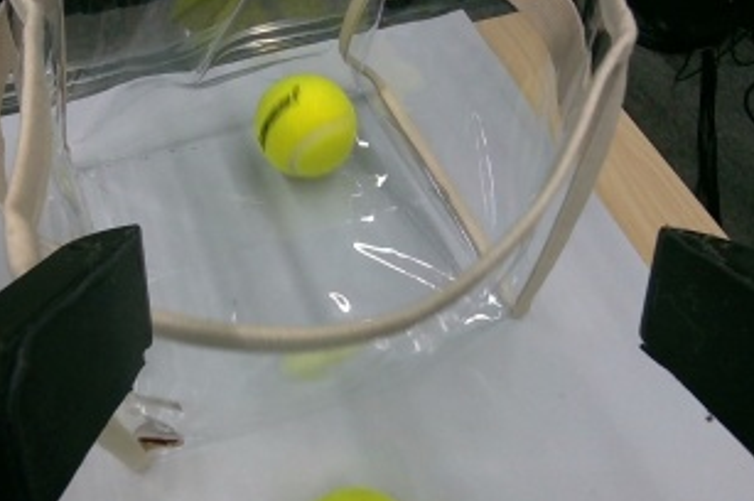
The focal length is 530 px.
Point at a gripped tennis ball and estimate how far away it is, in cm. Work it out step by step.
Location: (305, 121)
Endpoints: (305, 74), (305, 178)
Size in pixels = 178 - 74 = 104 px
Physical size ≈ 6.9 cm
Distance = focal length · physical size / size in pixels = 530 · 6.9 / 104 = 35.2 cm
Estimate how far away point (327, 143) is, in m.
0.355
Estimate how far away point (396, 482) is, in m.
0.291
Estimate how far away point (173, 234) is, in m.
0.354
